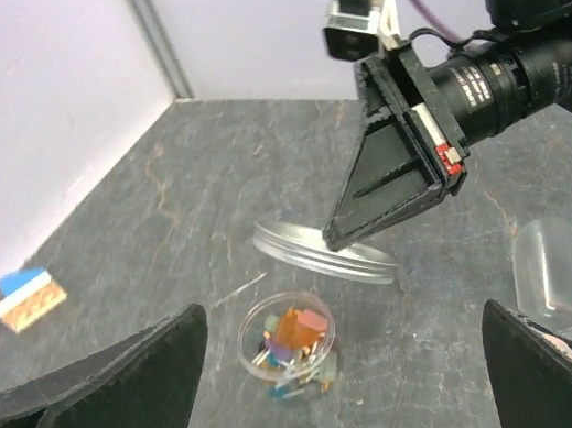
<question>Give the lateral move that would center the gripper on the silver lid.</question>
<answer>Left: 3.3 centimetres</answer>
